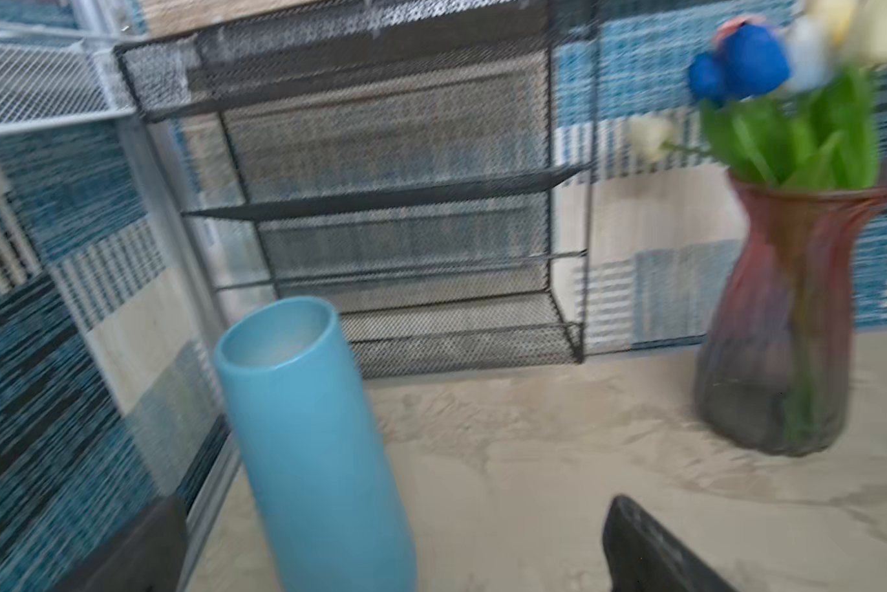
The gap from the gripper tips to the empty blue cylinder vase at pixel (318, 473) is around 6.4 inches.
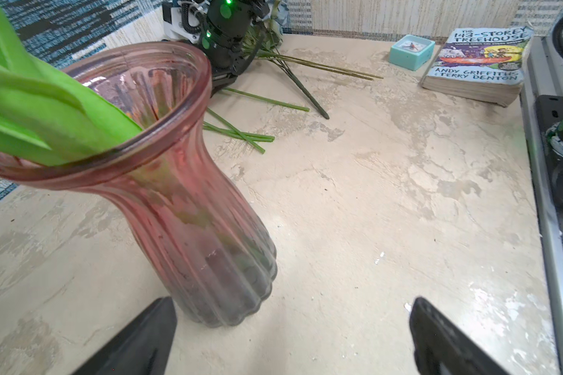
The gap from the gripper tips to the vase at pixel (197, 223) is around 3.4 inches.
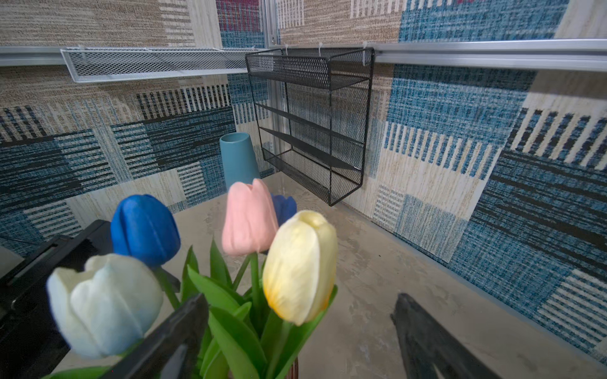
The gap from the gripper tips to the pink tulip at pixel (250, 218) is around 2.0 inches.
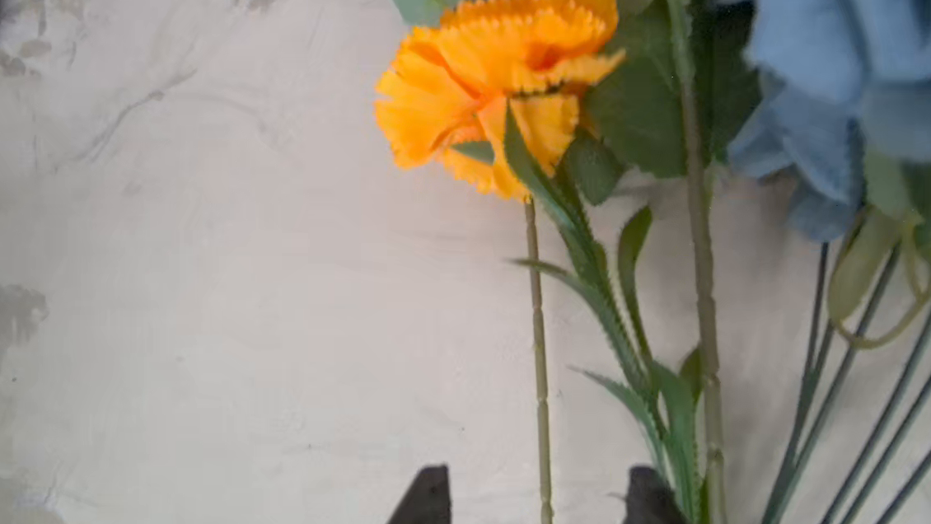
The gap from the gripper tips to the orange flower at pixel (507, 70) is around 3.1 inches.
